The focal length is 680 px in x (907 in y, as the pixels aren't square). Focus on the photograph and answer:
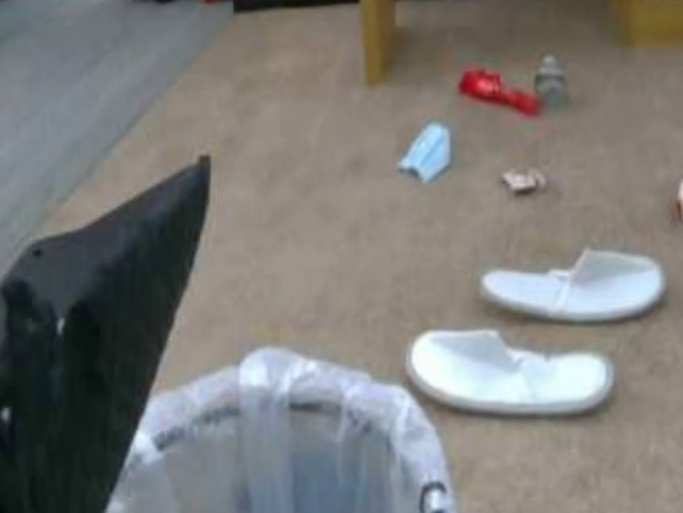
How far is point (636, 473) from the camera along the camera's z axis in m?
0.723

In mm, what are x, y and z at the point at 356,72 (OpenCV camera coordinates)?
(44, -353, 1732)

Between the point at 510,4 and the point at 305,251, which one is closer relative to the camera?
the point at 305,251

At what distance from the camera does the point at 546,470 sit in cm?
75.0

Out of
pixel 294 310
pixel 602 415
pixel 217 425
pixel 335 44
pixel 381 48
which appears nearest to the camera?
pixel 217 425

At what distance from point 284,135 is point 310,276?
478 millimetres

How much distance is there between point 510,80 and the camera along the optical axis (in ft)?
5.134

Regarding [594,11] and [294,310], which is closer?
[294,310]

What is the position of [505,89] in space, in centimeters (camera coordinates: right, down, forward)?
(36.1, -27.3, 143.6)

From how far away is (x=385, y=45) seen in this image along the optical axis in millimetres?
1746

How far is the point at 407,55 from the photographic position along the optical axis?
69.62 inches

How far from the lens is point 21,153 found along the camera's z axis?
5.436ft

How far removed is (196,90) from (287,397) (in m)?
1.397

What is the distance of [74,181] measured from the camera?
1.512 meters

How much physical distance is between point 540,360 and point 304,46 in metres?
1.277

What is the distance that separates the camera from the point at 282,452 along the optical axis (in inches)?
20.24

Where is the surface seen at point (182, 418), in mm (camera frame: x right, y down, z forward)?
(-107, 83, 495)

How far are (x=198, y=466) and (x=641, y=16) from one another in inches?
58.50

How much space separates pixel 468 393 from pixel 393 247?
330mm

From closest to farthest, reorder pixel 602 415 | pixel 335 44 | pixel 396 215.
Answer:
pixel 602 415, pixel 396 215, pixel 335 44

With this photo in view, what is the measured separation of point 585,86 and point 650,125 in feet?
0.703

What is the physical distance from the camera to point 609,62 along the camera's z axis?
155.5 centimetres

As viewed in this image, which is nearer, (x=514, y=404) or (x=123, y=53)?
(x=514, y=404)
